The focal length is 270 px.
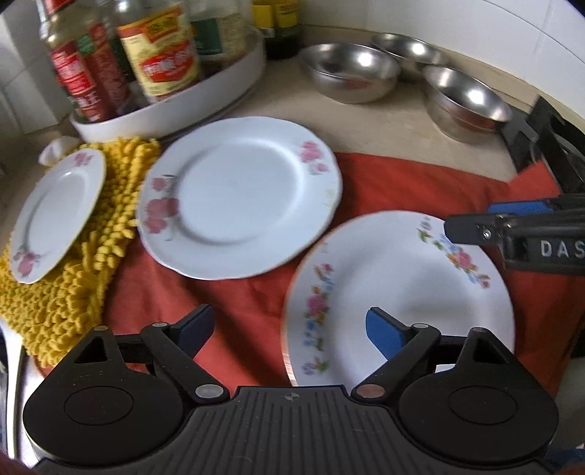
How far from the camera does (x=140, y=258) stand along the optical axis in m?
0.214

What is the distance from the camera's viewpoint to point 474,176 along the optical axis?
0.231 metres

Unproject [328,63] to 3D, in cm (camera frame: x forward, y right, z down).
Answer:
(29.8, 4.8, -24.1)

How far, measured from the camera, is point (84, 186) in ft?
0.784

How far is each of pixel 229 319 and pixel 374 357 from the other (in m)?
0.103

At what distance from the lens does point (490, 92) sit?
228mm

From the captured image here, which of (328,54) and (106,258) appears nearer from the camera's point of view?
(106,258)

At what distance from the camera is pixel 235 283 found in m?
0.201

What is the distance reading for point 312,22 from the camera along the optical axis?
34.4 centimetres

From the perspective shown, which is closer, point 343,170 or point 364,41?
point 343,170

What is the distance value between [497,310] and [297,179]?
0.199 metres

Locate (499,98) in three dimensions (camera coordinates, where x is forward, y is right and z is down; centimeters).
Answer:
(21.9, 24.9, -17.9)

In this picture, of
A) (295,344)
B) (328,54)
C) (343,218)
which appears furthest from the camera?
(328,54)

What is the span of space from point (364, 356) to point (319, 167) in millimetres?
157

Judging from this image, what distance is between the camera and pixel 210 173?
24.7 cm

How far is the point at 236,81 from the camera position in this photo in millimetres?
276

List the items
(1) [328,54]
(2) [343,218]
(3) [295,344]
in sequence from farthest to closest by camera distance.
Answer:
(1) [328,54] > (2) [343,218] > (3) [295,344]

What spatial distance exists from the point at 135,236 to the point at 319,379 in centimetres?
19.7

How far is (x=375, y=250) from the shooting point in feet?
0.642

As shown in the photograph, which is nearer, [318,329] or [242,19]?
[318,329]

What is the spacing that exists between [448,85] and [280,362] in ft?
1.184

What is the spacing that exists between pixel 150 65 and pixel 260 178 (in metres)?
0.163

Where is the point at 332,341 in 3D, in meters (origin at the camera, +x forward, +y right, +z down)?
(0.167, 0.026, 0.060)
